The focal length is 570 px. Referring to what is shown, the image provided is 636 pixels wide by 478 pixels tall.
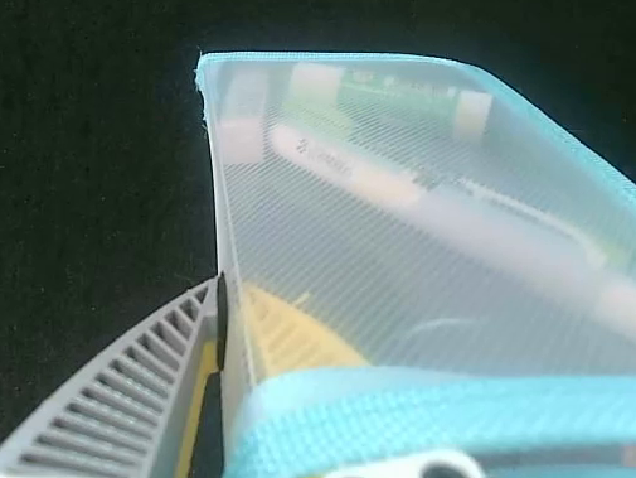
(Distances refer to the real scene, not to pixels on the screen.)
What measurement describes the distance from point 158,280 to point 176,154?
70mm

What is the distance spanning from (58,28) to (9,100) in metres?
0.05

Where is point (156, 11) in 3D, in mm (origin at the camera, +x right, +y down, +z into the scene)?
(-93, -131, 323)

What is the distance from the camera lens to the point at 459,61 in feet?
1.05

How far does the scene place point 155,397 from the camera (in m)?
0.10

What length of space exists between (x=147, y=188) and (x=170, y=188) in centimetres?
1.2

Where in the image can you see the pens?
(425,192)

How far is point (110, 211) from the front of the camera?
0.30m

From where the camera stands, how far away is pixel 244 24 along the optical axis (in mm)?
323

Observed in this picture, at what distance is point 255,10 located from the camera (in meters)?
0.32

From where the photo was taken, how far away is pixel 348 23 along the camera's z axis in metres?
0.32

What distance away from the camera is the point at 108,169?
30.8 cm

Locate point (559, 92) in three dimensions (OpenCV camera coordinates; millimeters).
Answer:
(131, -80, 319)

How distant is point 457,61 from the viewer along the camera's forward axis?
0.32 meters

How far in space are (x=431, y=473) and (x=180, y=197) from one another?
252 mm
